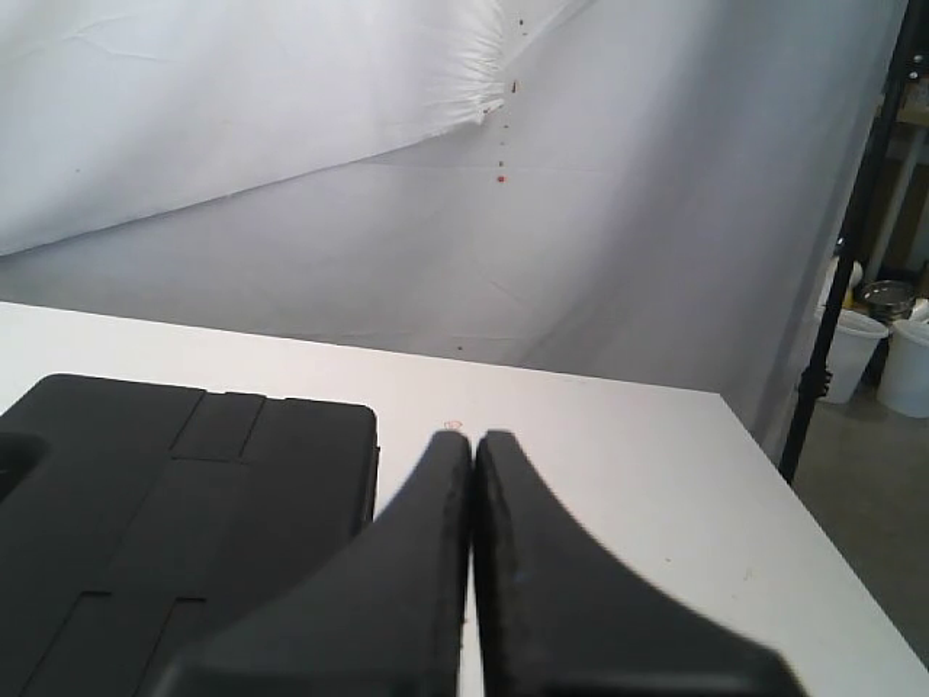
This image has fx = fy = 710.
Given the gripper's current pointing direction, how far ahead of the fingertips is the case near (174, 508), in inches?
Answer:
8.3 inches
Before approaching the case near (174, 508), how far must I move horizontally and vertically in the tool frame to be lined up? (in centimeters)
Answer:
left: 14.6 centimeters, then down: 14.4 centimeters
